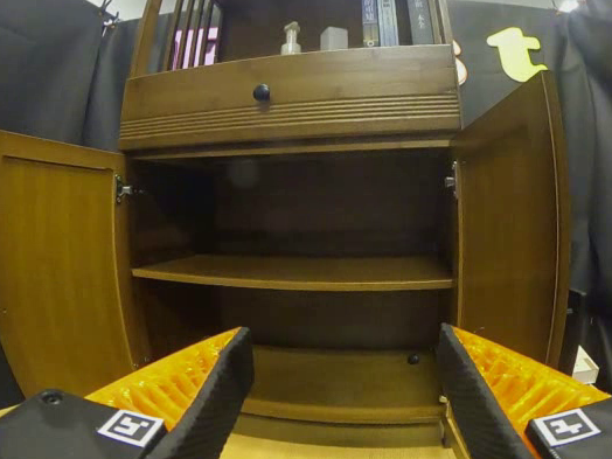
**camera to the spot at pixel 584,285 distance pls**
about 0.996 meters

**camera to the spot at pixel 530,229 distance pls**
about 0.242 meters

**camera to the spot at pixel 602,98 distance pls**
about 0.874 meters

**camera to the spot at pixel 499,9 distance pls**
about 1.127 meters

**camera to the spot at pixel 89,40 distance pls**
about 1.157 meters

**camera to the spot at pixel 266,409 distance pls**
about 0.567 meters

